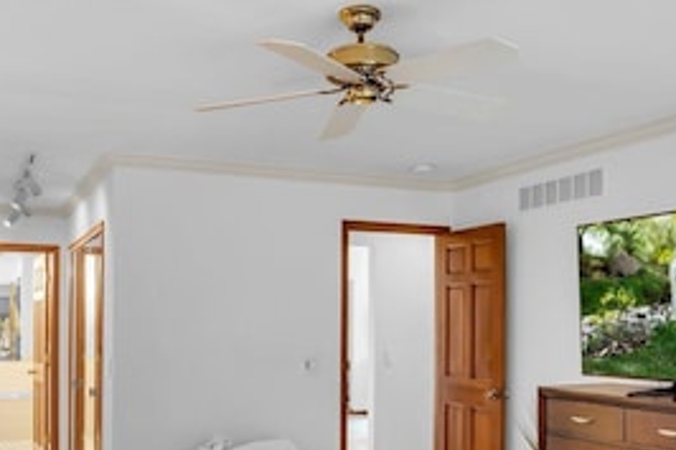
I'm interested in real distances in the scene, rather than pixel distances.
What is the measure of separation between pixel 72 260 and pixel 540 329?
3974 mm

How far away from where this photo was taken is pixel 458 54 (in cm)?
266

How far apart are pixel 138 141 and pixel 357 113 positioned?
1.93 meters

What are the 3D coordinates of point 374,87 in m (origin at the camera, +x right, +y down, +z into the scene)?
(0.13, -0.48, 3.06)

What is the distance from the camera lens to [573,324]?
4906 mm

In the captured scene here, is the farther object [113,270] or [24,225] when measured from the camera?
[24,225]

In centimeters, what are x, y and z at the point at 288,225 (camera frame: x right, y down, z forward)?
(-34, 2, 569)

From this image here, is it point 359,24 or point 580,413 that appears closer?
point 359,24

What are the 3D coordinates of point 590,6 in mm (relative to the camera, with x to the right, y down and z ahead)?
(859, -729, 2940)

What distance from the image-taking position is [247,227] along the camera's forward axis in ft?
18.2

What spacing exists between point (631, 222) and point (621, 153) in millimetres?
729

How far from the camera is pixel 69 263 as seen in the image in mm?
7141

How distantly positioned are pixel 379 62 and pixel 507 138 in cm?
204

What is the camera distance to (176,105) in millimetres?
4134

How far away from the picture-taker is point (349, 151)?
514 centimetres

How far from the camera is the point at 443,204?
6.23 meters

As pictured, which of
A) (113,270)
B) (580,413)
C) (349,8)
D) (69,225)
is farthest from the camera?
(69,225)

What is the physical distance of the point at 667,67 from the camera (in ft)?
11.7

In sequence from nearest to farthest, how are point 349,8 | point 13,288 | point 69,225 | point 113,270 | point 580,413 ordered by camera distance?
point 349,8 → point 580,413 → point 113,270 → point 69,225 → point 13,288

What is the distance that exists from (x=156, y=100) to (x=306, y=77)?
816 millimetres

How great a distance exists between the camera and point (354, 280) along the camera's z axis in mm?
10128

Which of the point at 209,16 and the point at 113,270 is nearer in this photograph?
the point at 209,16

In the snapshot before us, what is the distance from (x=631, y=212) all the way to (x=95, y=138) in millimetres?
3030
